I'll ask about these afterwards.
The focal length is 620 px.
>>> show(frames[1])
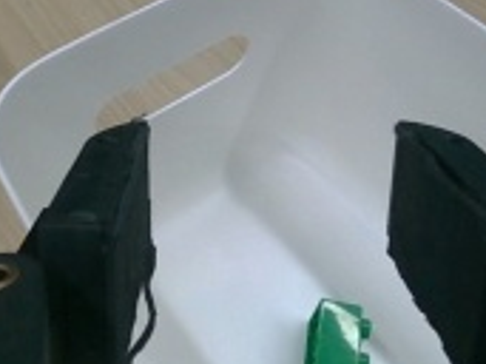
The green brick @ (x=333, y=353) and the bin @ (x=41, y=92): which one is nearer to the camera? bin
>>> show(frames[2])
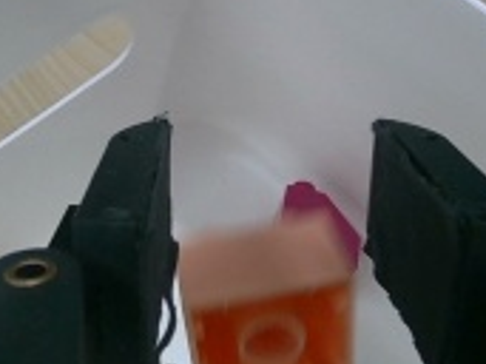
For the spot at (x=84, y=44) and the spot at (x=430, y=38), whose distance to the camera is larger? spot at (x=84, y=44)
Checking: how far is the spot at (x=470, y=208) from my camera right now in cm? 7.5
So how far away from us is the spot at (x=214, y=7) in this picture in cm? 21.0
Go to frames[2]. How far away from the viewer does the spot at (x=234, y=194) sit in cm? 27.8
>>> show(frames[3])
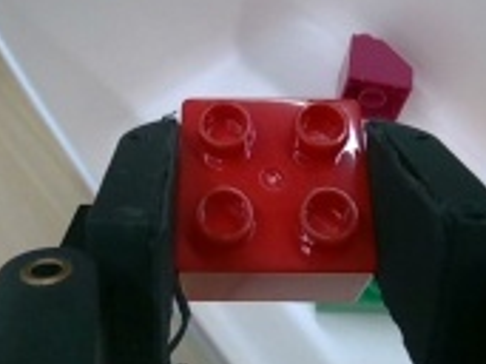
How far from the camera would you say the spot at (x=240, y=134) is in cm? 11.3
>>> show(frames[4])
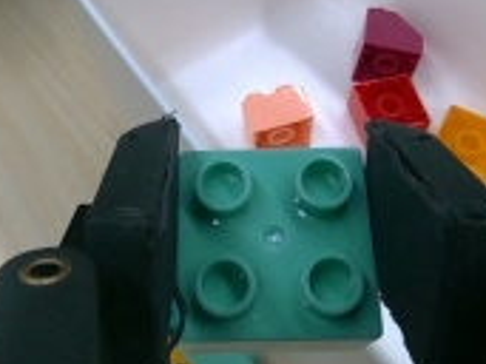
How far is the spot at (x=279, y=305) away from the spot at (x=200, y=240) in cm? 1.7
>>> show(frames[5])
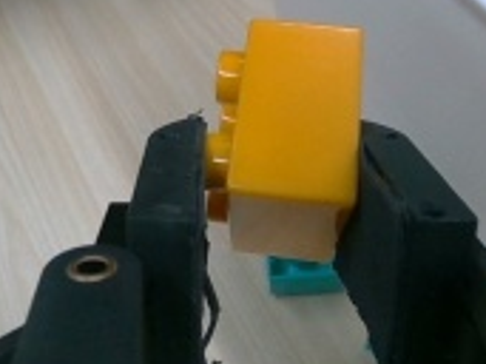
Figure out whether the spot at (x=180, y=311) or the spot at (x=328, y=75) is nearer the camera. spot at (x=180, y=311)
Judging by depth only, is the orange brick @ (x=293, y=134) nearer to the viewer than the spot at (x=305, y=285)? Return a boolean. True
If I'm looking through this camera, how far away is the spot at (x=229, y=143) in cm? 10.1
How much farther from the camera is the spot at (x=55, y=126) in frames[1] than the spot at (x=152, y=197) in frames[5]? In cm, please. 16.1
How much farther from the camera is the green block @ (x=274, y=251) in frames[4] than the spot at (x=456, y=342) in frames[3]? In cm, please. 2.2
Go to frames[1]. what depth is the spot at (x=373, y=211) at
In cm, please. 34.7
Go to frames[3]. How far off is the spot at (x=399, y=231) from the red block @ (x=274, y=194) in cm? 2.4
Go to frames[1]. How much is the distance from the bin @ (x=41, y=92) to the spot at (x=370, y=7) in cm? 14.9
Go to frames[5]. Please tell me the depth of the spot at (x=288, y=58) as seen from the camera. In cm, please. 10.7
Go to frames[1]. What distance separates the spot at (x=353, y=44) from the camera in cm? 29.3
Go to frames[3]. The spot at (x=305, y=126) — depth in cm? 11.3
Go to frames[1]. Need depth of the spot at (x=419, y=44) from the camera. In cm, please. 26.6
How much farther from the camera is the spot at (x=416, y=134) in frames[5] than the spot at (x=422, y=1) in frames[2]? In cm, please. 4.2
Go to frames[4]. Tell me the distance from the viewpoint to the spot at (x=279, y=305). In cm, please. 9.7
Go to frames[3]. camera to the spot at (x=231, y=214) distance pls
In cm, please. 10.1
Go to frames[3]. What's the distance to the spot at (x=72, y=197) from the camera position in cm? 31.3
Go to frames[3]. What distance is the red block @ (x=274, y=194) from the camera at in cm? 10.5
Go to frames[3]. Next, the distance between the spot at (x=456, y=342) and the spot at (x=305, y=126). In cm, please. 4.7
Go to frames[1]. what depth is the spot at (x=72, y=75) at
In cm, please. 22.9
